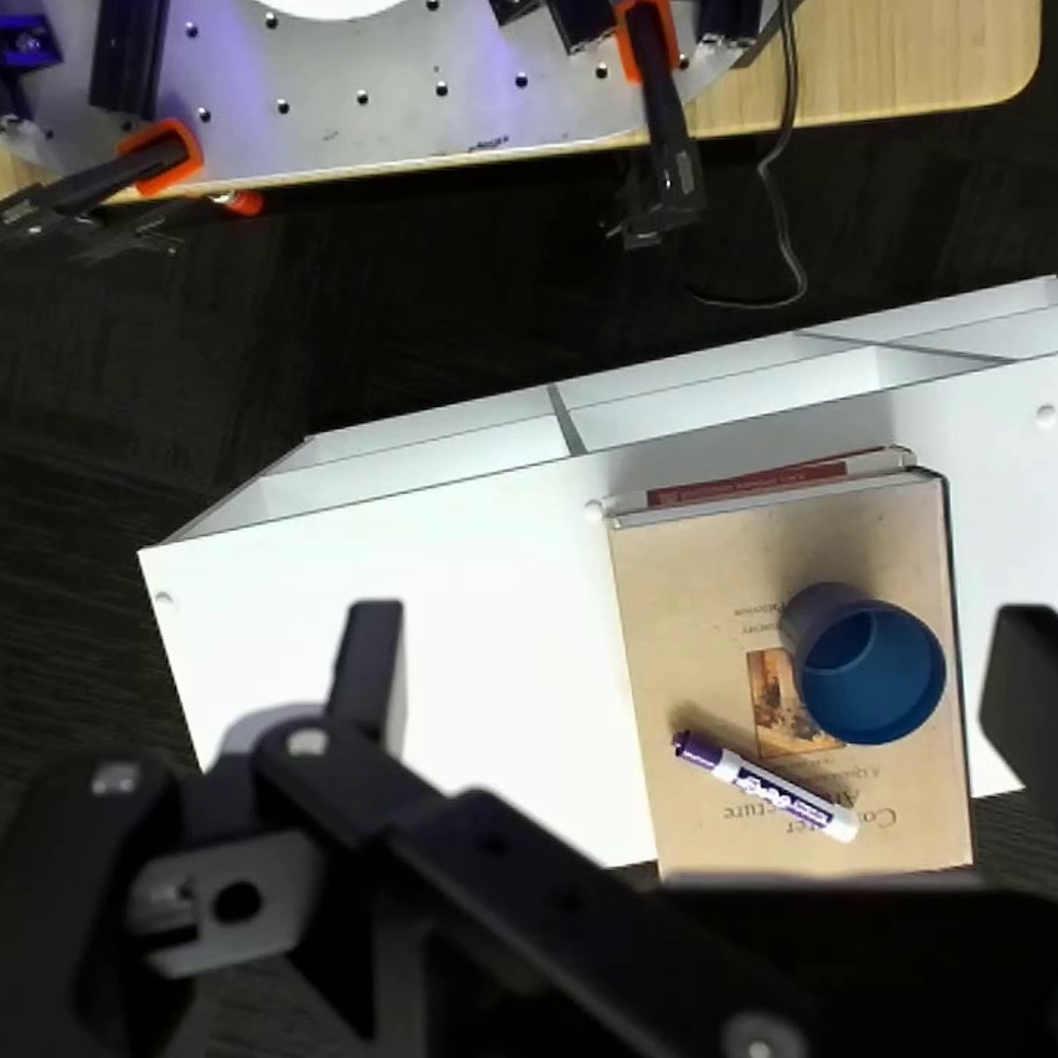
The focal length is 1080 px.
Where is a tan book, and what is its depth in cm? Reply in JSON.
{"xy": [709, 567], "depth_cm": 62.6}
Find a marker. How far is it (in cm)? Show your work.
Position in the image: (814, 810)
Opposite edges: (673, 738), (855, 831)
Span in pixels = √((855 − 673)² + (831 − 738)²) = 204 px
True span ≈ 12.2 cm
Depth = focal length × true span ÷ span in pixels = 1080 × 12.2 ÷ 204 = 64.6 cm
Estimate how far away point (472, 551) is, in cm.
72.5
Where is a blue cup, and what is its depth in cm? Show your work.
Position in the image: (866, 648)
Opposite edges: (795, 680), (935, 636)
Span in pixels = √((935 − 795)² + (680 − 636)²) = 147 px
True span ≈ 7.9 cm
Depth = focal length × true span ÷ span in pixels = 1080 × 7.9 ÷ 147 = 58.0 cm
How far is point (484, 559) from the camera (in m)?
0.726
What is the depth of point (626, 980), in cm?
7.4
